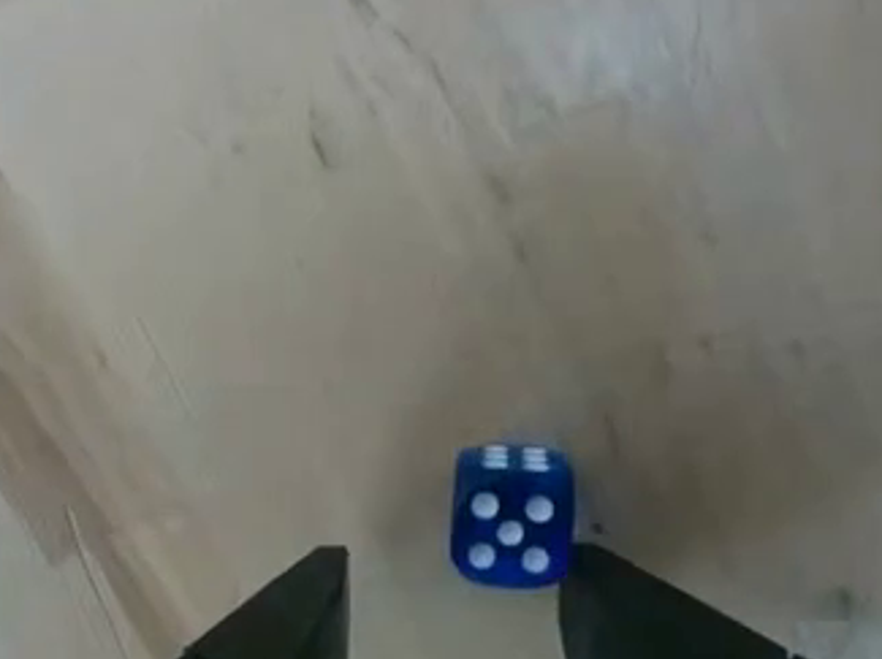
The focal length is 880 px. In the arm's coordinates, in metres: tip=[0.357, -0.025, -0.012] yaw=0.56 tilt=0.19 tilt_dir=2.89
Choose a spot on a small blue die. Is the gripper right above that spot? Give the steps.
Small blue die: pixel (514, 505)
Where the gripper would land: (460, 576)
Gap right in the image ≈ 0.007 m
Gap up in the image ≈ 0.011 m
Image right, in the arm's axes = (cos(yaw), sin(yaw)) = (cos(0.56), sin(0.56)) = (0.847, 0.531)
Image up, in the arm's axes = (-sin(yaw), cos(yaw)) = (-0.531, 0.847)
Move = gap right × image right + gap up × image up = 0.007 × (0.847, 0.531) + 0.011 × (-0.531, 0.847) = (0.000, 0.013) m
Goal = tip + move = (0.357, -0.025) + (0.000, 0.013) = (0.357, -0.012) m
Distance to move = √(0.000² + 0.013²) = 0.013 m
Lined up (within 0.02 m)? 0.013 < 0.02, so yes
